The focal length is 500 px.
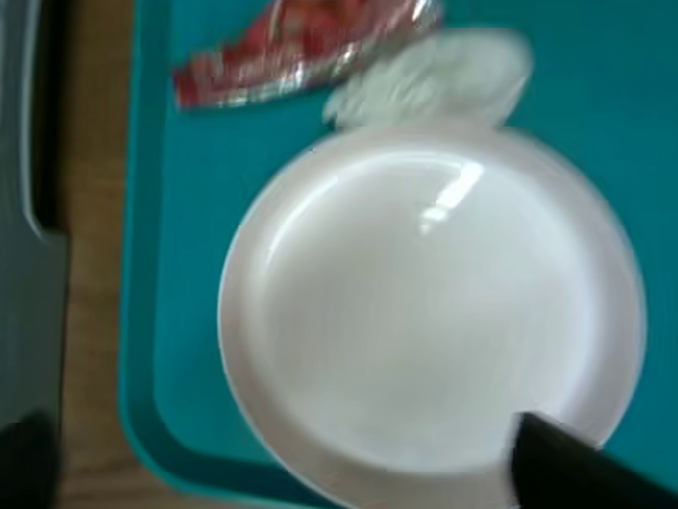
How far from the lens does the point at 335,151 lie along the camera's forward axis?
0.237 m

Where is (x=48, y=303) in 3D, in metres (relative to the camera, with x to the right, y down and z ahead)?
(-0.159, 0.027, 0.257)

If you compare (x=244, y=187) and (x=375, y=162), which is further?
(x=244, y=187)

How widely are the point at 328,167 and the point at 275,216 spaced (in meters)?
0.036

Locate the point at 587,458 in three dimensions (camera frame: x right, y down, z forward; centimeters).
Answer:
(3.6, 3.0, 7.7)

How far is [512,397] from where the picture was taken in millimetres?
250

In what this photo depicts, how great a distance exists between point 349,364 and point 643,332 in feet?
0.448

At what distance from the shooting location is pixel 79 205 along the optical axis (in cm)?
27.0

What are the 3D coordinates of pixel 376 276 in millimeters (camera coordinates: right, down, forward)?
(17, 11, 245)

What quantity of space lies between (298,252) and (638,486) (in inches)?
7.53

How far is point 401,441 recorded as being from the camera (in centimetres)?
24.9

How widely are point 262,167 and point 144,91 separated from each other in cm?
7.4

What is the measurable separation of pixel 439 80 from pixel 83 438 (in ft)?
0.885

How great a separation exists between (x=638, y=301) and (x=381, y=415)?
0.129 m

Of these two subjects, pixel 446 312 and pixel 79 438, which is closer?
pixel 446 312

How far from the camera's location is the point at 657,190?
246mm

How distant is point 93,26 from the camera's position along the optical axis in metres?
0.265

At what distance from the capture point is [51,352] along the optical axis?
0.865 feet

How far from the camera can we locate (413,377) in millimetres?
246

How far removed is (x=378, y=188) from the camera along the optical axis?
0.794 ft

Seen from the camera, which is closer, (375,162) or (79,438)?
(375,162)
